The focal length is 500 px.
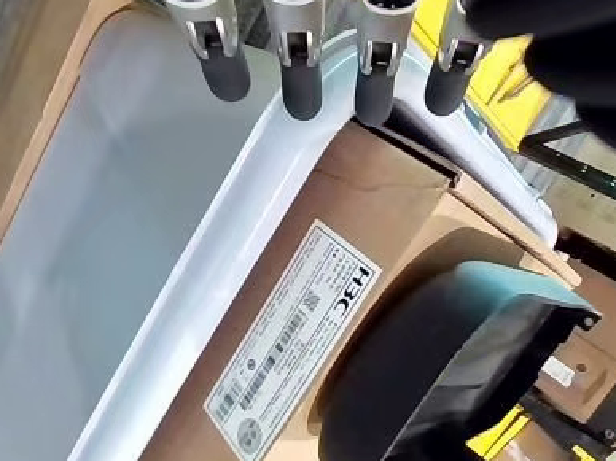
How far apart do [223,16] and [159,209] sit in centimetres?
22.8

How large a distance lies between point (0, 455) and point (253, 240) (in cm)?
27.5

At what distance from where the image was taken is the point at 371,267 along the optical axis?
236 millimetres

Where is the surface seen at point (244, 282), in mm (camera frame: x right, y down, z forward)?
(-34, 28, 266)

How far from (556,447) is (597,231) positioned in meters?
0.802

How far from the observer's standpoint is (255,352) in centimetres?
25.8

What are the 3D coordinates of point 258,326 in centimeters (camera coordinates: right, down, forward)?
(-2.6, 5.1, 25.9)

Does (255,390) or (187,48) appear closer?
(255,390)

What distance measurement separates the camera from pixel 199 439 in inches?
10.54

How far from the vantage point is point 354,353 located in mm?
240

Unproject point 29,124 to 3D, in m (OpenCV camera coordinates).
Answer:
(-0.248, -0.094, 0.465)

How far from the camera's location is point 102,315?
1.059 feet

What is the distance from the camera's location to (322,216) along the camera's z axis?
24.9cm

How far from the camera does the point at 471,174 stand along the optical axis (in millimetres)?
295

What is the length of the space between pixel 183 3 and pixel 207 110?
9.18 inches

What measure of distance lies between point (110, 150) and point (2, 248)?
0.579ft

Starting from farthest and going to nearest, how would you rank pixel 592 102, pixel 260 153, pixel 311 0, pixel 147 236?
pixel 147 236
pixel 260 153
pixel 311 0
pixel 592 102

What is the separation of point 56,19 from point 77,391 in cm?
33.8

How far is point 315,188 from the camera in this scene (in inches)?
9.97

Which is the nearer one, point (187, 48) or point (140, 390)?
point (140, 390)

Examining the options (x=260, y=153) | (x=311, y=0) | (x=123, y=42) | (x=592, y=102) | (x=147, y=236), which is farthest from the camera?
(x=123, y=42)

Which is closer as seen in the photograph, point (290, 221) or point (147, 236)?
point (290, 221)

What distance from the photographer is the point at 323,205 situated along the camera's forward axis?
250mm
